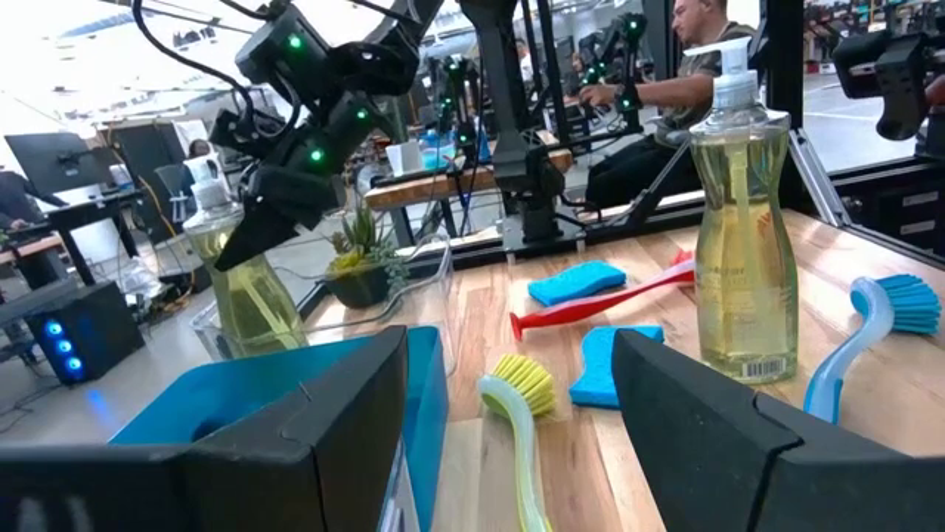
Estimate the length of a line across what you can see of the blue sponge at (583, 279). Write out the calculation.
Actual size ≈ 11.7 cm
Edges: (531, 296), (619, 269)
Size in pixels = √((619 − 531)² + (296 − 269)²) = 92 px
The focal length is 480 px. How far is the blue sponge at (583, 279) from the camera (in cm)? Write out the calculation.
Distance from the camera = focal length × actual size ÷ size in pixels = 480 × 11.7 ÷ 92 = 61.0 cm
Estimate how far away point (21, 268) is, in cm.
323.8
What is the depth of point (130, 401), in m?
2.488
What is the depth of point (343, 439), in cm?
6.7
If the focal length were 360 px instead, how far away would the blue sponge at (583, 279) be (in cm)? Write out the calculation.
Distance from the camera = focal length × actual size ÷ size in pixels = 360 × 11.7 ÷ 92 = 45.8 cm
